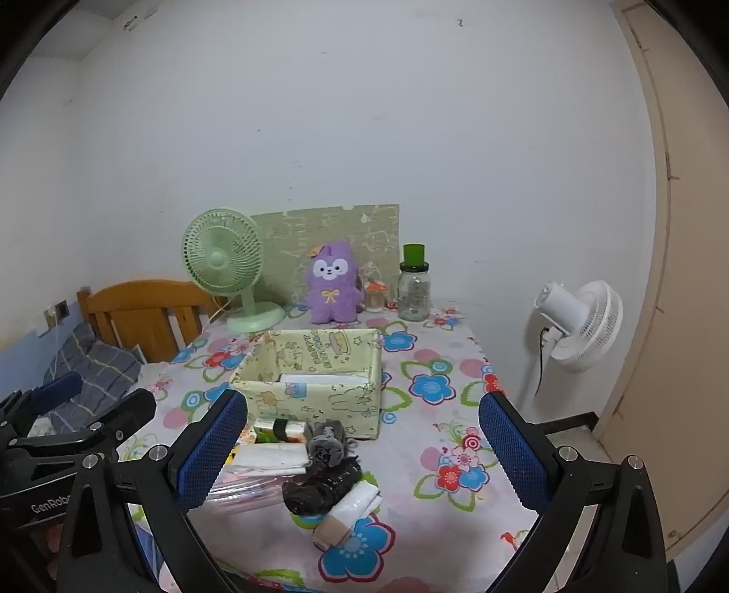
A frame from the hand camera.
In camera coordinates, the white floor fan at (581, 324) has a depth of 60.2 centimetres.
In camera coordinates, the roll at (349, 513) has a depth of 24.1 centimetres.
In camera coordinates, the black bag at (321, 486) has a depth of 25.0 centimetres.
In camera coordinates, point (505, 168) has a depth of 65.1 centimetres.
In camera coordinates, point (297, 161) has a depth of 68.4 centimetres.
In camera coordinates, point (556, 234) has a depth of 70.9 centimetres.
